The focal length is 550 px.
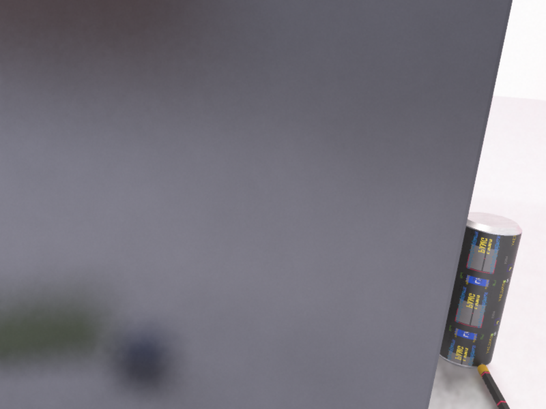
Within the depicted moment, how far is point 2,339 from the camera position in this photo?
1.089 feet

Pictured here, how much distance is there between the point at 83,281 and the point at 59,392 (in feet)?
0.259

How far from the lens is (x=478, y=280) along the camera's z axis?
46.4 centimetres

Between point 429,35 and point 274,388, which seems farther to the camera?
point 274,388

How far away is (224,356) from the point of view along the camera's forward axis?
1.031ft

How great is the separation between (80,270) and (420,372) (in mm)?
199

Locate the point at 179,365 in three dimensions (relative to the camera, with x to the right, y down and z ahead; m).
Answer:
(-0.055, 0.094, 0.320)

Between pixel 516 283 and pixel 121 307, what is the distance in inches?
21.84

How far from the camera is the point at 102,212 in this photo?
0.986 ft

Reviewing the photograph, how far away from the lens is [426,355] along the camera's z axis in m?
0.297

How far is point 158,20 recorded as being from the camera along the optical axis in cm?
26.9

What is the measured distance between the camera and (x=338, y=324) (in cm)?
29.9

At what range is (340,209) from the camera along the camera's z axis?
0.282 m

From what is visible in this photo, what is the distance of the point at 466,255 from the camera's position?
467 mm

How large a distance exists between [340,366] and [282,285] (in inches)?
2.27

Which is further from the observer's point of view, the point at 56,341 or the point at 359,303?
the point at 56,341

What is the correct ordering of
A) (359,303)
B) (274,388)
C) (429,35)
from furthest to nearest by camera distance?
1. (274,388)
2. (359,303)
3. (429,35)

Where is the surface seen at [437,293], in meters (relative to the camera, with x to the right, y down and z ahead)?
(0.086, 0.047, 0.287)

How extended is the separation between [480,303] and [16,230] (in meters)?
0.367

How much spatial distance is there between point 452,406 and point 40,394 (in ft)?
1.001

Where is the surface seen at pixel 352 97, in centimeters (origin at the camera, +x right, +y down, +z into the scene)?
(3.9, -5.2, 26.6)

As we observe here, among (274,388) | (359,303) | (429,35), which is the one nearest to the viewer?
(429,35)
